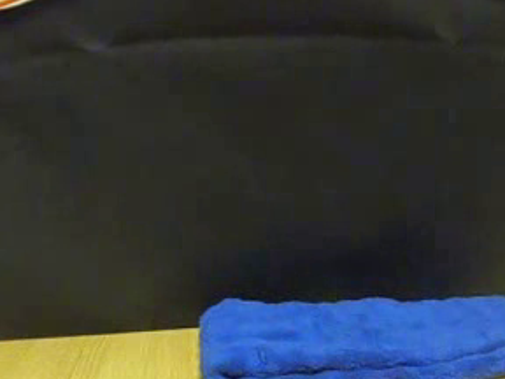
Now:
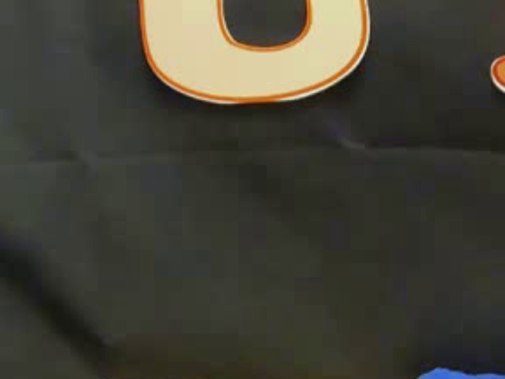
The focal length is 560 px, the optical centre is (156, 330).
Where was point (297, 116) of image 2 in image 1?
[29, 24]
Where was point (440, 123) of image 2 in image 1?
[200, 11]
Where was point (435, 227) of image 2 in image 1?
[200, 133]
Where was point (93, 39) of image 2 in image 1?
out of view
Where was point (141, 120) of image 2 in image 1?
out of view
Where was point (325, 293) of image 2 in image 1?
[75, 226]
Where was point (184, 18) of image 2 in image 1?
out of view
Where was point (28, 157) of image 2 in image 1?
out of view
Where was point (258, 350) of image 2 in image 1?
[12, 298]
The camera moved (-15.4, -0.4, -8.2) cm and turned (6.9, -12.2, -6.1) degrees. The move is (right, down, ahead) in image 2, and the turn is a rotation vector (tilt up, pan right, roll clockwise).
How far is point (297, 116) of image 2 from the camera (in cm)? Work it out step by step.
In image 1: (29, 24)
Lens distortion: too large to triangulate
Estimated depth ~ 59.1 cm
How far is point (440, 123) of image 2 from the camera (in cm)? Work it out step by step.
In image 1: (200, 11)
Lens distortion: too large to triangulate
Estimated depth ~ 53.6 cm
